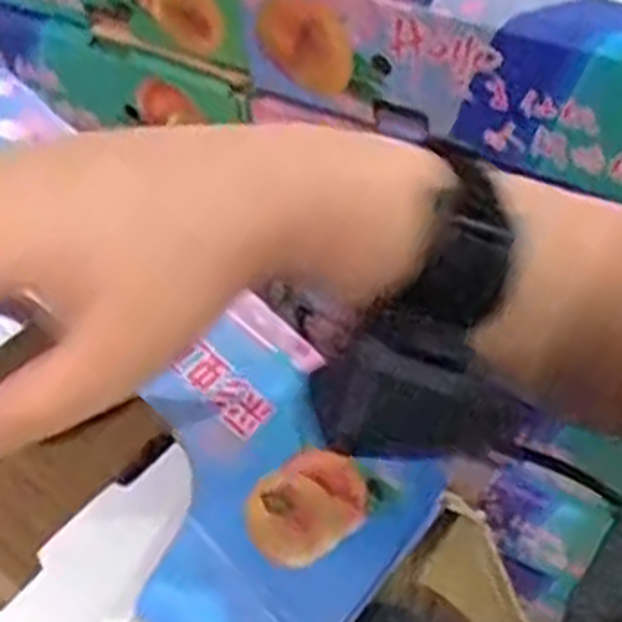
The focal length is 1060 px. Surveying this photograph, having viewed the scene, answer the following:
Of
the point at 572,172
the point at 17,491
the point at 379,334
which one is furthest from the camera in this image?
the point at 572,172

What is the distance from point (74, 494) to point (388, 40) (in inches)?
12.30

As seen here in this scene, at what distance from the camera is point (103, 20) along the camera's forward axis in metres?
0.748

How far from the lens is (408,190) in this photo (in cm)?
33.0

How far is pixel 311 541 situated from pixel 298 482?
24 millimetres

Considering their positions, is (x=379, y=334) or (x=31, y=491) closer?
(x=379, y=334)

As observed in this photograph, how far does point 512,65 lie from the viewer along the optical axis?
578 millimetres

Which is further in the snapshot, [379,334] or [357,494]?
[357,494]

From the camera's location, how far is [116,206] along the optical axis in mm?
287

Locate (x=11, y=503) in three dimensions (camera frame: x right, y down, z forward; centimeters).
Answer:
(-12.3, 8.0, 44.7)

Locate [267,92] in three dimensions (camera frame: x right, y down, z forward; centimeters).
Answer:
(-2.7, -14.0, 69.9)

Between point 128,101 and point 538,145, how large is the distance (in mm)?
319

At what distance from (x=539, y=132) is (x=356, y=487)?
0.918 feet

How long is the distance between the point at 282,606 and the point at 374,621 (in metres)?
0.062

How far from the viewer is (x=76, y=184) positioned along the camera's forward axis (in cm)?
28.8

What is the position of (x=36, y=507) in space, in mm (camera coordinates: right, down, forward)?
(-114, 83, 451)

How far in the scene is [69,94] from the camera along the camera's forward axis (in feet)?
2.622

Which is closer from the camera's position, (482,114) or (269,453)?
(269,453)

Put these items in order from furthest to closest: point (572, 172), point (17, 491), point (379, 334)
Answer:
1. point (572, 172)
2. point (17, 491)
3. point (379, 334)

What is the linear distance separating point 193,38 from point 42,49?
13.5 cm

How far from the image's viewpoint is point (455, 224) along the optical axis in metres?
0.332

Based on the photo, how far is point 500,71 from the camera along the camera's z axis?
586 mm

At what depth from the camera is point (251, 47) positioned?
2.224 ft
